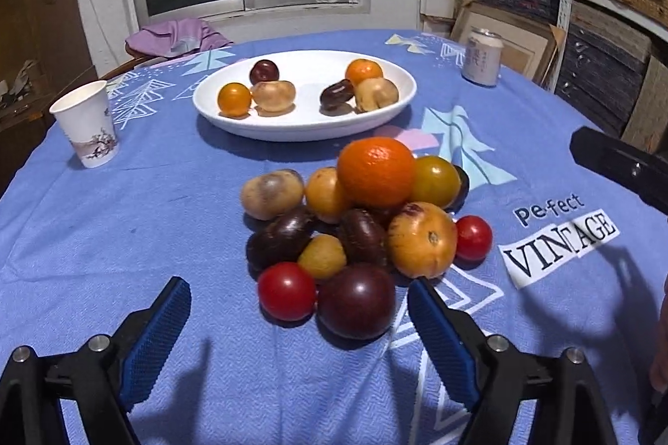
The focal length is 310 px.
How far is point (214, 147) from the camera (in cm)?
29.8
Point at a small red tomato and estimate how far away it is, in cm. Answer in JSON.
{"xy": [287, 288], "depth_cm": 14.9}
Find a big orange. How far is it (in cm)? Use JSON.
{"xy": [375, 170], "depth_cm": 15.3}
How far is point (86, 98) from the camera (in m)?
0.24
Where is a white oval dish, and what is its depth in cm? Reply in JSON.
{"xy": [312, 71], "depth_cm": 41.6}
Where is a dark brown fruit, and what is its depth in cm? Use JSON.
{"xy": [356, 306], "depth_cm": 13.2}
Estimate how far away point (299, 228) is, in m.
0.17
